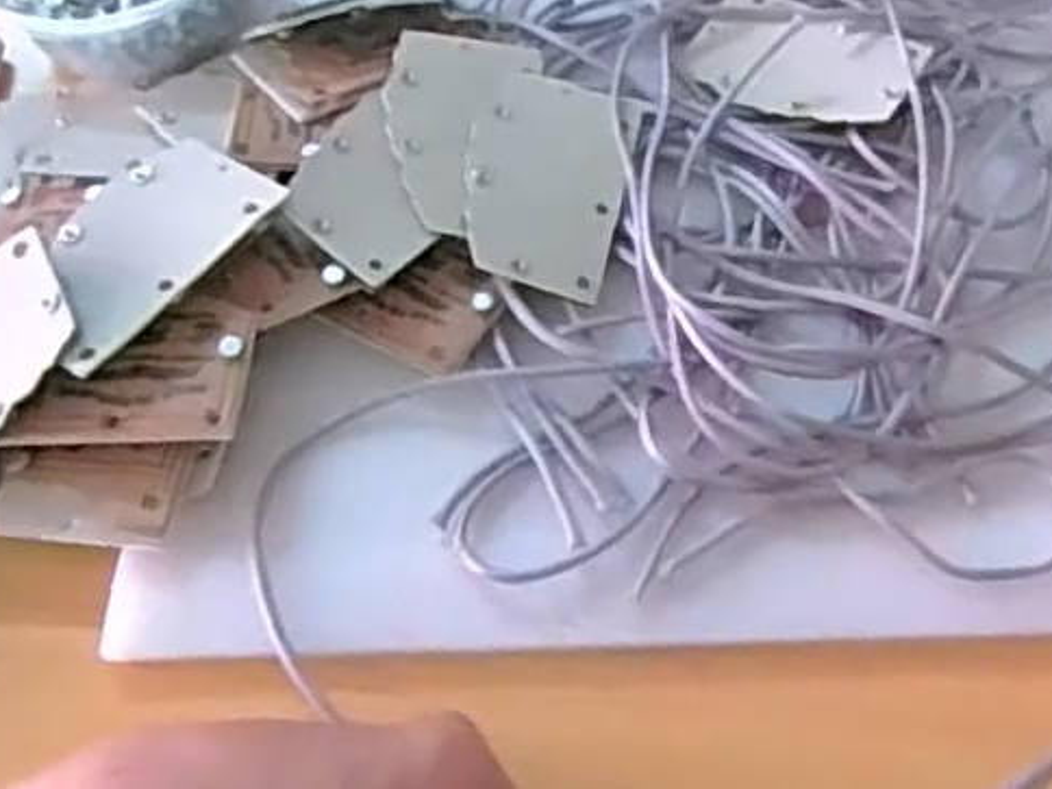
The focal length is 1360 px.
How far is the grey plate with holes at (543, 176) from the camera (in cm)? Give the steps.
Endpoints: (570, 81), (519, 283)
Real span ≈ 7.3 cm
Apparent span = sqrt((570 - 519)^2 + (283 - 81)^2) = 208 px
Distance = focal length * real span / apparent span = 1360 * 7.3 / 208 = 47.7 cm
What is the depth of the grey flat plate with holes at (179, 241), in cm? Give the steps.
Endpoints: (59, 366), (268, 177)
Real span ≈ 9.0 cm
Apparent span = sqrt((268 - 59)^2 + (366 - 177)^2) = 282 px
Distance = focal length * real span / apparent span = 1360 * 9.0 / 282 = 43.4 cm
